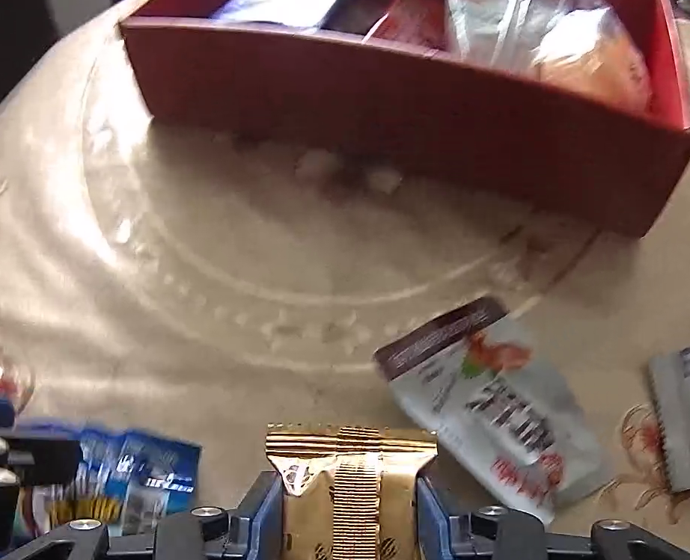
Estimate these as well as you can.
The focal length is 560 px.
> Is the blue packet at (138, 460) less than 10 centimeters out from the lens? True or false?
false
> Find the real distance, not the image one, between the surface at (395, 540) and the gold foil packet at (350, 475).
approx. 2.0 centimeters
> The gold foil packet at (350, 475) or the surface at (446, 243): which one is nearer the camera?
the gold foil packet at (350, 475)
> Is the surface at (230, 61) in excess of 50 centimeters from the lens? True or false?
false
> Let me know the depth of the surface at (395, 540).
approx. 12.2 centimeters
> Please tell me the depth of the surface at (567, 477) as seen from the camera.
approx. 17.5 centimeters
> ok so the surface at (46, 451) and the surface at (205, 263), which one is further away from the camera in this shot
the surface at (205, 263)
> Find the depth of the surface at (663, 228).
approx. 24.8 centimeters
